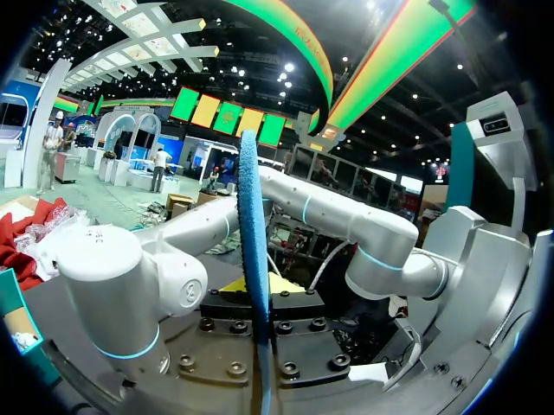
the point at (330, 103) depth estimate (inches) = 197.6
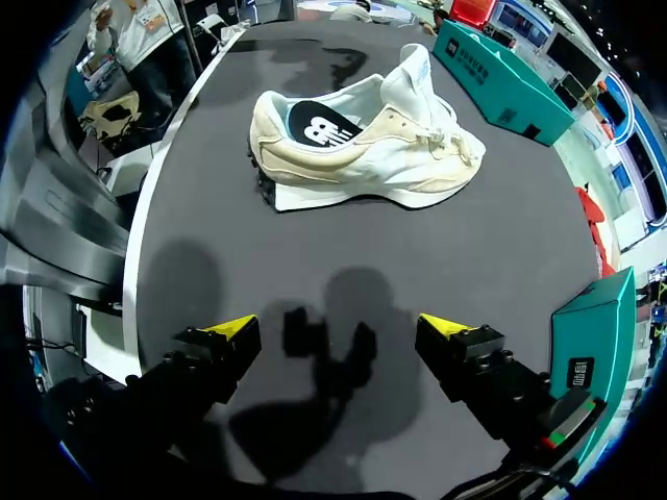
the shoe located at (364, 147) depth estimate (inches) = 6.8
